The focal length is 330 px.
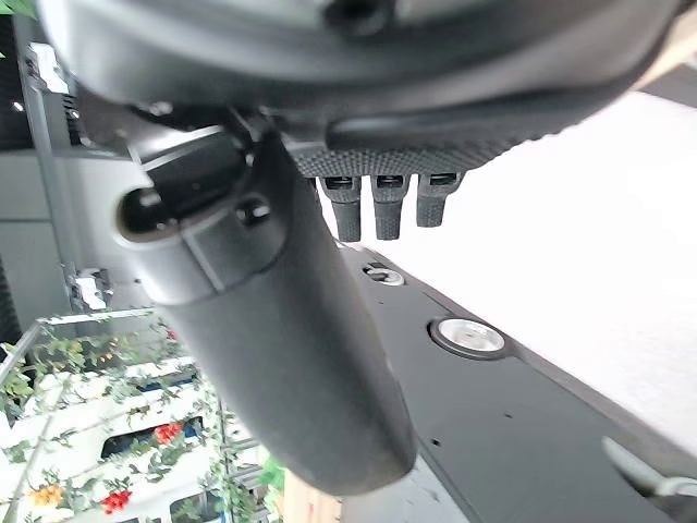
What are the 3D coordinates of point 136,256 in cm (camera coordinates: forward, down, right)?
(4.9, -0.2, -3.1)

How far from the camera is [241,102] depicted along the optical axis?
0.050m

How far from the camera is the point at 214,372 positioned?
0.061 metres

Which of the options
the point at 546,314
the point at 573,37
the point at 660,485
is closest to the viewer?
the point at 573,37

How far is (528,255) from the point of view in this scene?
2.305 feet

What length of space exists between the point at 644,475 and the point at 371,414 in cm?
65.3

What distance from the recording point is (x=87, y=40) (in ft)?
0.138

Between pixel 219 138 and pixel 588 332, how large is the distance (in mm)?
731

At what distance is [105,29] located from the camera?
42 mm

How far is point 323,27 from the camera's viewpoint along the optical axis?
1.61 inches

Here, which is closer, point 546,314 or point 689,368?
point 689,368

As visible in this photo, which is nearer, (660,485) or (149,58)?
(149,58)

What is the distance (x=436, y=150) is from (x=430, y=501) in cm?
51.4

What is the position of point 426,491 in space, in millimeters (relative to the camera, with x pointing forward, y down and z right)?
(451, 307, 109)

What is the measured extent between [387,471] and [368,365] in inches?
1.23

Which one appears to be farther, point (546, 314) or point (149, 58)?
point (546, 314)

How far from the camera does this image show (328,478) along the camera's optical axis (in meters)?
0.077

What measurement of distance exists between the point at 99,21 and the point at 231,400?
0.063 m

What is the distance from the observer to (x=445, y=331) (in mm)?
856

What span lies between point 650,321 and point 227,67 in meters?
0.693

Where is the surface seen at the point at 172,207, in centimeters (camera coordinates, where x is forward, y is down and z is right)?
(5.1, -1.0, -2.7)

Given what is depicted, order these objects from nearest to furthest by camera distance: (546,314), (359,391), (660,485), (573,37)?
1. (573,37)
2. (359,391)
3. (660,485)
4. (546,314)

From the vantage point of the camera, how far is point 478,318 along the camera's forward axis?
83.8 centimetres
